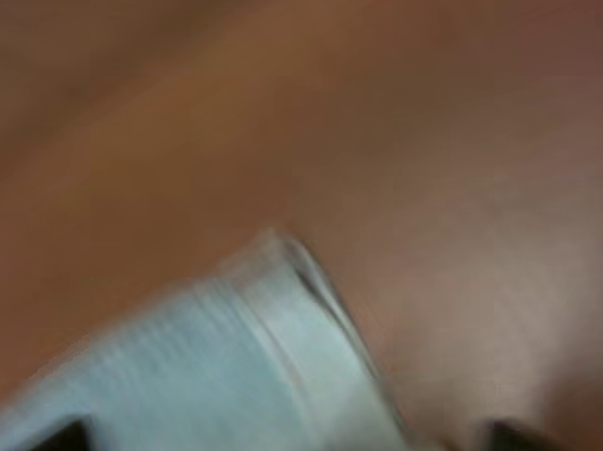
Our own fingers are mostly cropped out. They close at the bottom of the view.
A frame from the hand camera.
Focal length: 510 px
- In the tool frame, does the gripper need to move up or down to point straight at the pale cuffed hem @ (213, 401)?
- Move the gripper down.
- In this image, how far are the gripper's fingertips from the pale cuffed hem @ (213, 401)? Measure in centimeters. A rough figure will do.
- 15 centimetres away.
